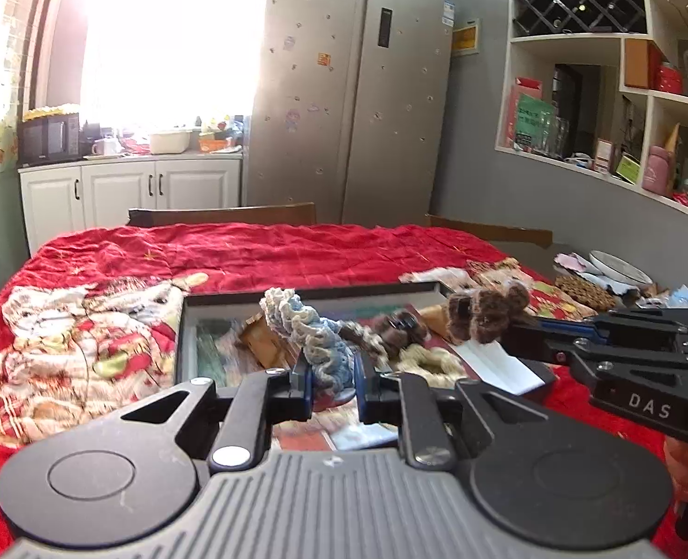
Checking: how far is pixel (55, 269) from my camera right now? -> About 15.6in from the camera.
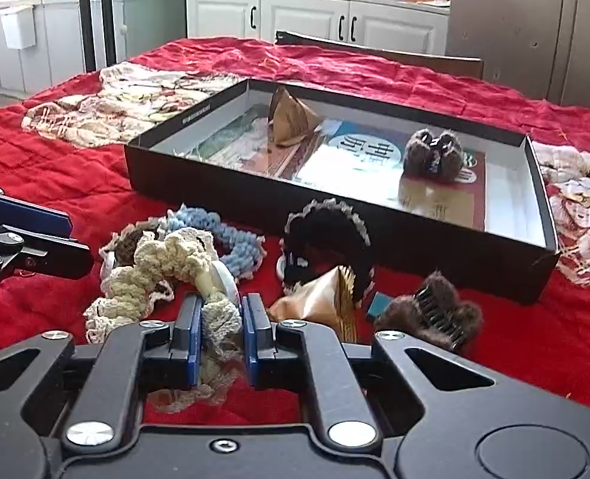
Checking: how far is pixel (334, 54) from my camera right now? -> About 28.9in from the camera.
